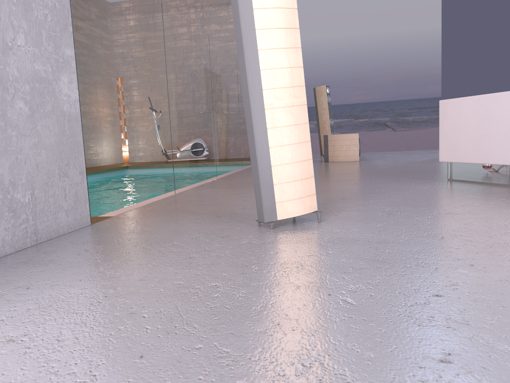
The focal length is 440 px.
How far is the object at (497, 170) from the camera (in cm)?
456.8
